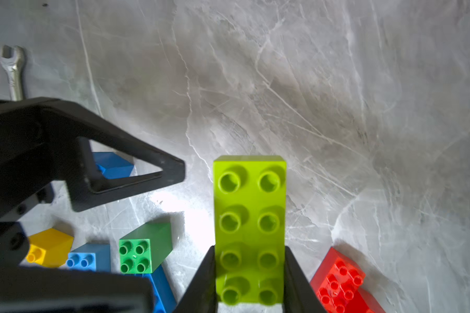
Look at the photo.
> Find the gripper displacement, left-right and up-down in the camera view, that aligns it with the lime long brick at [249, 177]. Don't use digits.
left zero centimetres; up five centimetres
